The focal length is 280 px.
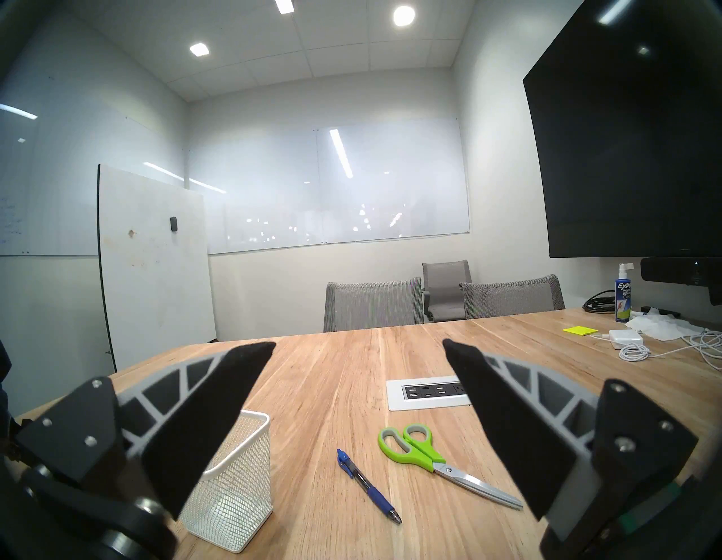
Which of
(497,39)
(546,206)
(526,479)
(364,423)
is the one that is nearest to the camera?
(526,479)

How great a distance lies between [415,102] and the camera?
269.5 cm

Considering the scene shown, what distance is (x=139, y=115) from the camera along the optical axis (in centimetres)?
210.9

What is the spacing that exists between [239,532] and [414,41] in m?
3.240

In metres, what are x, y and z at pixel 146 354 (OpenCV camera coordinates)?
(-1.579, 0.612, 1.846)

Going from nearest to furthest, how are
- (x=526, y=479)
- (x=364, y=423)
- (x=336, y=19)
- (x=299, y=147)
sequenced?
(x=526, y=479)
(x=364, y=423)
(x=336, y=19)
(x=299, y=147)

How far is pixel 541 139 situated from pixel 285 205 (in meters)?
2.302

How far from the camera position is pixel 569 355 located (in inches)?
22.70

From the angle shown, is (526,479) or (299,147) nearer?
(526,479)

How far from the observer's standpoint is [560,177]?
109.8 cm

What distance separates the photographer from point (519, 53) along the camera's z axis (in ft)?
4.540

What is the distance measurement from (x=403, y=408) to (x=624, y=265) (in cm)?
86.8

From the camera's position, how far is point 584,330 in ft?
2.373

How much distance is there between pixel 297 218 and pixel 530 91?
2.219m

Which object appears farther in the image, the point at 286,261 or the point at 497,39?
the point at 286,261

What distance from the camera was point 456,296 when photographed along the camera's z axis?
253.2 centimetres

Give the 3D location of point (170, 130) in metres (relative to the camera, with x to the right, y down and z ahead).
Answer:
(-1.981, -1.507, 2.587)

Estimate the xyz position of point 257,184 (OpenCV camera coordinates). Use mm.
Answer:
(-1057, -933, 2828)

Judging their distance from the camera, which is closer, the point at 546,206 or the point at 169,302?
the point at 546,206

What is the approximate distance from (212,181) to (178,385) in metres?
3.352

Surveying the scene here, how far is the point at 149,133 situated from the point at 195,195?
29.37 inches

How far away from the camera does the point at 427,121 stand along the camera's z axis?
8.827 ft

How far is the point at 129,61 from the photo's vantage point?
1858mm
